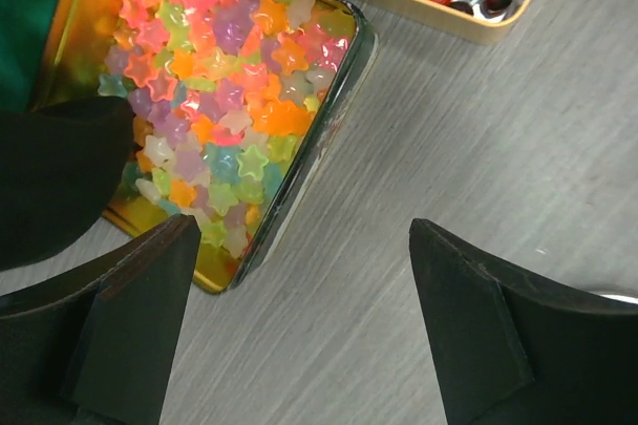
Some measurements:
The lateral move that lines the hand up with the lollipop tin at pixel (475,30) is 0.080 m to the right.
The axial distance from the jaws to the lollipop tin at pixel (475,30) is 0.089 m.
